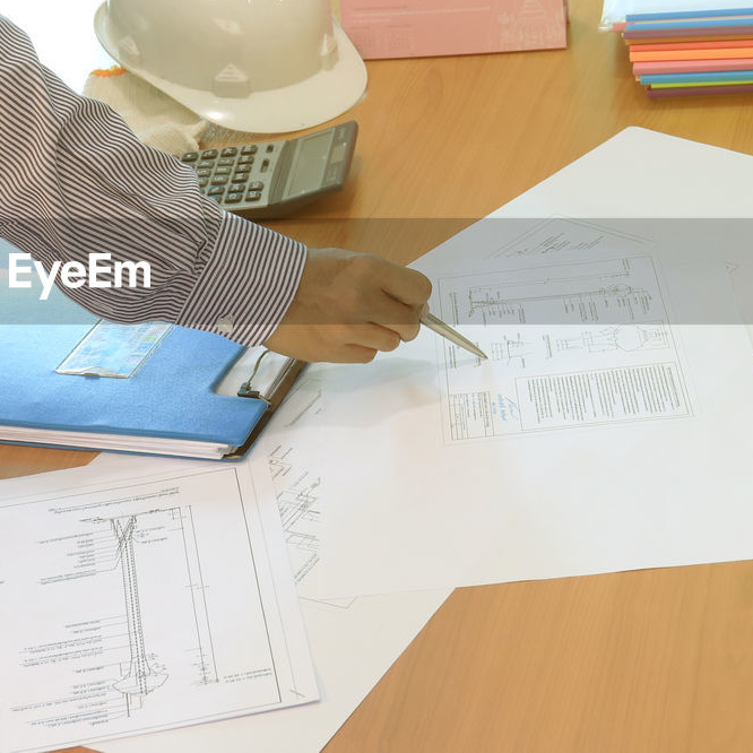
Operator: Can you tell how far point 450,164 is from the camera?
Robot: 171 centimetres.
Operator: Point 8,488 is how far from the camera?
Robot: 140 centimetres.
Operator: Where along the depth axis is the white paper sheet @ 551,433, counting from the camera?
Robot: 135 centimetres.
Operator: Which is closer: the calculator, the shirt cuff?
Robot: The shirt cuff.
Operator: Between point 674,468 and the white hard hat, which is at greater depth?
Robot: The white hard hat.
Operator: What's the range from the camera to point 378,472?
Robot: 135 centimetres.
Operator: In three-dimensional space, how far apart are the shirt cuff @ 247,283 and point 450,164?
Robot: 37 centimetres.
